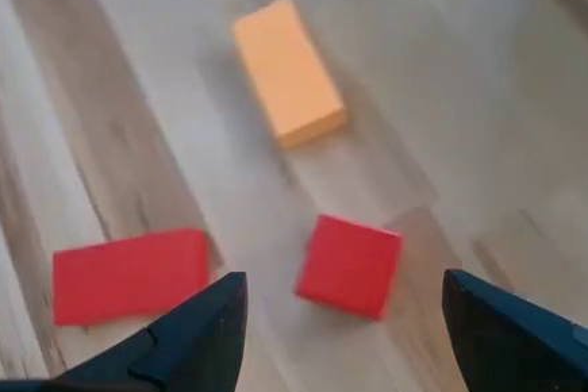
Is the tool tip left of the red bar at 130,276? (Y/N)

N

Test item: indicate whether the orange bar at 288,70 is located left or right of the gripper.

left

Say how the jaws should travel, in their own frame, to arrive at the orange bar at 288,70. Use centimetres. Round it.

2 to the left / 5 up / 10 forward

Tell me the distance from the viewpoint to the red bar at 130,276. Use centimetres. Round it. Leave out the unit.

17

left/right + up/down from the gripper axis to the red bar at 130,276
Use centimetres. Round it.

8 to the left / 3 down

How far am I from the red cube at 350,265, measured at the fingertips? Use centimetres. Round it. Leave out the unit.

4

